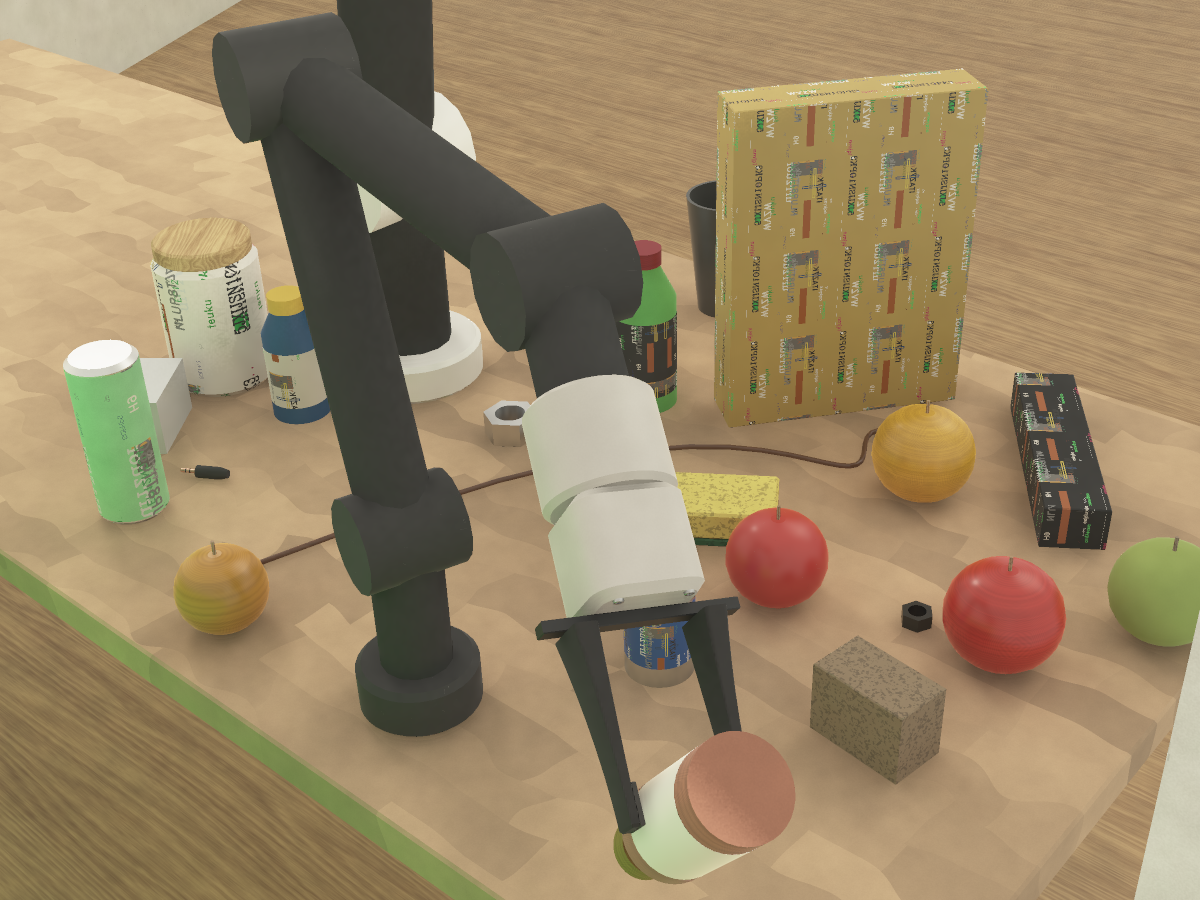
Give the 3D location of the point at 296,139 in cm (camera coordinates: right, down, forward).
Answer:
(-16.5, -16.9, 81.9)

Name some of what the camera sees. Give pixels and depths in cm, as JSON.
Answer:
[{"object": "plug", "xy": [208, 472], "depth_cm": 118.6}, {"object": "nut", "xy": [916, 616], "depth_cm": 100.3}]

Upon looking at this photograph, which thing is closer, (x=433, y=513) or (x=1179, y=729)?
(x=1179, y=729)

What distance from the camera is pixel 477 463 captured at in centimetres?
120.0

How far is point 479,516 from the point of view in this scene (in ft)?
3.730

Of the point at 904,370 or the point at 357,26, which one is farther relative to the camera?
the point at 904,370

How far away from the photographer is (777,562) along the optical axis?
3.255 feet

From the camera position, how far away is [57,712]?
2.043 m

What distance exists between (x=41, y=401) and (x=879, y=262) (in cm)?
72.2

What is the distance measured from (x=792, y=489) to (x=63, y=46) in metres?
3.605

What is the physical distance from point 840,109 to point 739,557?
34.8cm

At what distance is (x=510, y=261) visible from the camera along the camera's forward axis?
0.705 meters

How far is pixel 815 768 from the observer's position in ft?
2.951

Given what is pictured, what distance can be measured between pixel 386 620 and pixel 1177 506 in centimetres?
60.0

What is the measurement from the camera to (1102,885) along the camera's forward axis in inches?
68.30

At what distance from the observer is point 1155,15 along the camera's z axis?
4612mm

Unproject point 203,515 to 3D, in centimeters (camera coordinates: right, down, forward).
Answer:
(-30.2, 5.0, 114.9)
